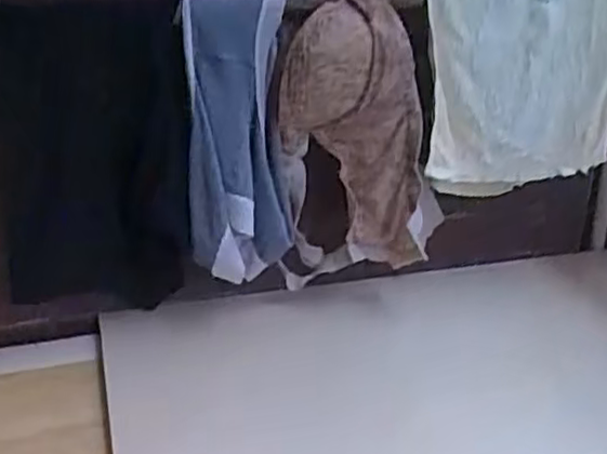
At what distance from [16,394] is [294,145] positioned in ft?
1.20

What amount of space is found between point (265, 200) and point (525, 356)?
0.45 meters

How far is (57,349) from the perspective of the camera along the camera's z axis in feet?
2.59

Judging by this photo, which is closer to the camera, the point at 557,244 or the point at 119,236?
the point at 119,236

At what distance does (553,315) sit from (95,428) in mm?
610

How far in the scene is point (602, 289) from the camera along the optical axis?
98.6 centimetres

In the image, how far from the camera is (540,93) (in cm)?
82.8

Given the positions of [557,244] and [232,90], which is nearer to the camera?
[232,90]

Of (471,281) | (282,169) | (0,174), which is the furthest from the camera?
(471,281)

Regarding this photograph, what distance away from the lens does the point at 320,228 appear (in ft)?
2.67

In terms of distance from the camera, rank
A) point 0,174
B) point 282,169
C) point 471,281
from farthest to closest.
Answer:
point 471,281, point 282,169, point 0,174

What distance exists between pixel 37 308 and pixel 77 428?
0.594ft

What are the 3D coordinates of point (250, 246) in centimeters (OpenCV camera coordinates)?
(-5.5, 2.1, 77.0)

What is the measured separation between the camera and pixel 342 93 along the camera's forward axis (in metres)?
0.73

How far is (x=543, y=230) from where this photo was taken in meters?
1.02

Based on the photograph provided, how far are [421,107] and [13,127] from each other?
0.40 metres

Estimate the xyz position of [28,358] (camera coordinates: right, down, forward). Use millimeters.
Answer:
(-287, 138, 775)

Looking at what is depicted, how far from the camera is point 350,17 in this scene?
728mm

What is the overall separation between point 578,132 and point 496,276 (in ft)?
0.70

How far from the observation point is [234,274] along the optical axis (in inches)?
29.83

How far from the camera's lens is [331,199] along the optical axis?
0.81 metres

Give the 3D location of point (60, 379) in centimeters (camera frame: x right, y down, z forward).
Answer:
(-24.2, 15.2, 73.7)

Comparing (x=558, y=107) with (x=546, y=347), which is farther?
(x=546, y=347)
